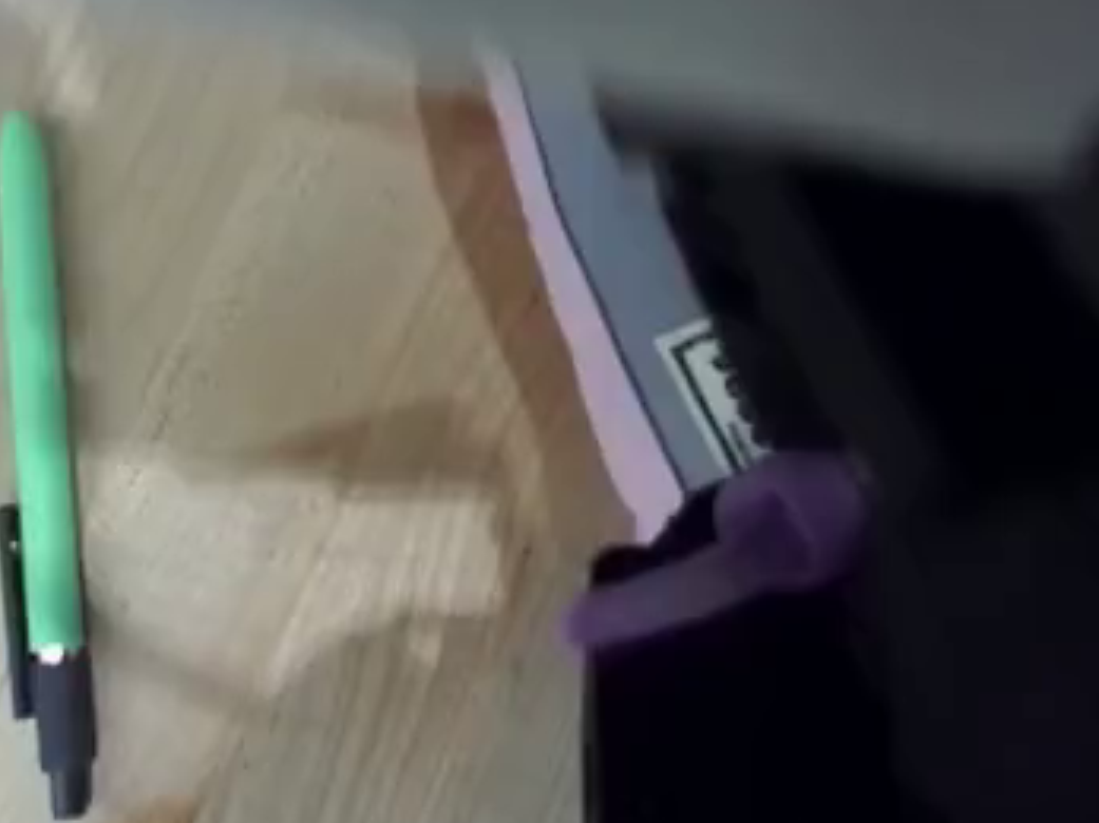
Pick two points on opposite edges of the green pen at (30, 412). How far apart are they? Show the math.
Physical size ≈ 14.6 cm
Edge pixels: (8, 112), (60, 819)
Size in pixels = √((60 - 8)² + (819 - 112)²) = 709 px
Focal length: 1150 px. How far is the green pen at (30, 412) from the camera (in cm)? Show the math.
Distance = focal length · physical size / size in pixels = 1150 · 14.6 / 709 = 23.7 cm
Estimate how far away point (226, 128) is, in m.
0.25
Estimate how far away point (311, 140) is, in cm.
25.6
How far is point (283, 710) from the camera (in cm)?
24.5
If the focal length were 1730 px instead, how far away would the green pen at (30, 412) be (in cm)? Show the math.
Distance = focal length · physical size / size in pixels = 1730 · 14.6 / 709 = 35.6 cm
